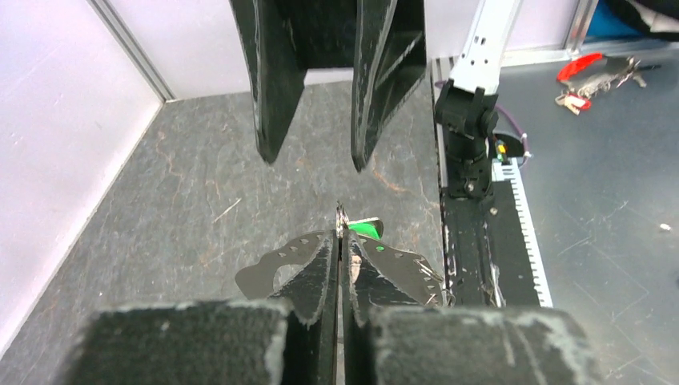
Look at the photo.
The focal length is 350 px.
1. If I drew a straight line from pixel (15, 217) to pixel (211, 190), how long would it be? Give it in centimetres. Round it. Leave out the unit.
33
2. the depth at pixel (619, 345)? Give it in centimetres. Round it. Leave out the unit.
40
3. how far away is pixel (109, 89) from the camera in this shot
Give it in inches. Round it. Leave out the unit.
32
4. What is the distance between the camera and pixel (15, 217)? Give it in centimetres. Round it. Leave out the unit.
61
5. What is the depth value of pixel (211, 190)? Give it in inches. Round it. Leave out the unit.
27
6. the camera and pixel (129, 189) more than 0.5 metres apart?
yes
